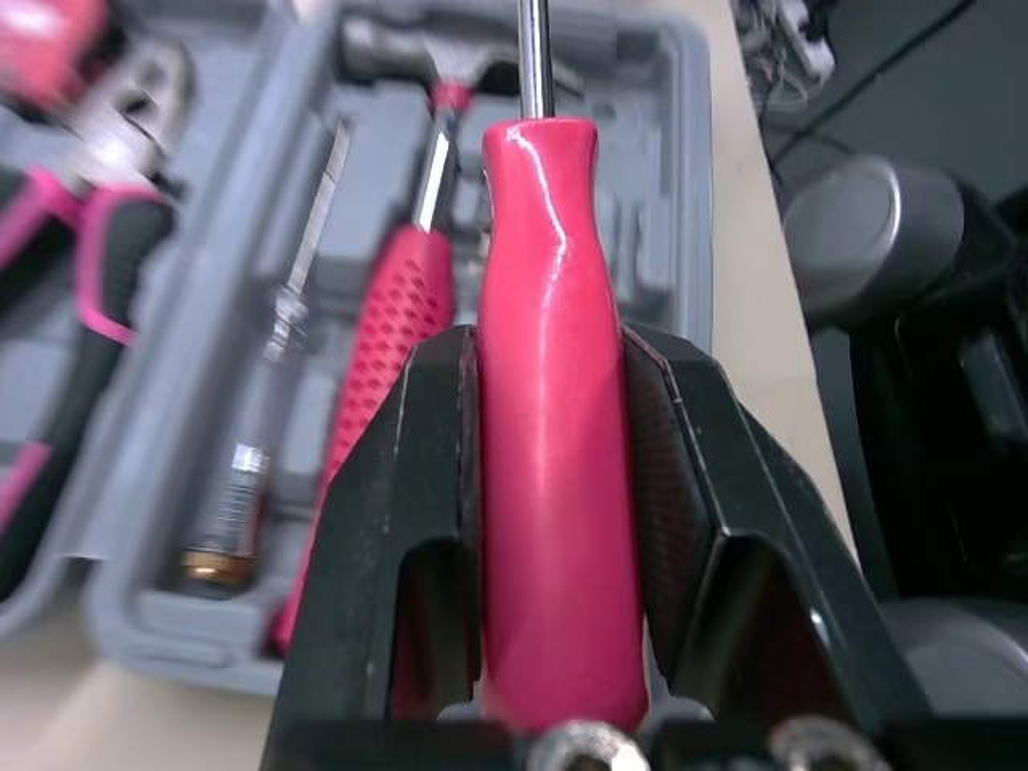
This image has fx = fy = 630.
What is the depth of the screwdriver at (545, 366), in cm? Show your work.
Actual size ≈ 1.9 cm
Edge pixels: (479, 367), (622, 365)
Apparent size = √((622 − 479)² + (367 − 365)²) = 143 px
Distance from the camera = focal length × actual size / apparent size = 630 × 1.9 / 143 = 8.4 cm
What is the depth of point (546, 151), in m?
0.096
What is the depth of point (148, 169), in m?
0.164
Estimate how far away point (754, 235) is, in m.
0.196
